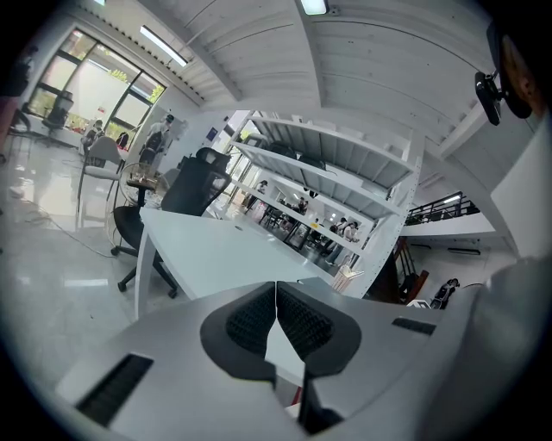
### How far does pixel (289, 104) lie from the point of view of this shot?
2.04 m

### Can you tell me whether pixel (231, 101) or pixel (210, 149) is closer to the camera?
Pixel (210, 149)

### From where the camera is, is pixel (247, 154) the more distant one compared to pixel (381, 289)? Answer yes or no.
No

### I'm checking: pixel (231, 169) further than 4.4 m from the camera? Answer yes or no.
Yes

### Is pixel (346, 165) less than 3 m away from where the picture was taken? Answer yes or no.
Yes

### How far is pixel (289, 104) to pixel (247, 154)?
1.45 m

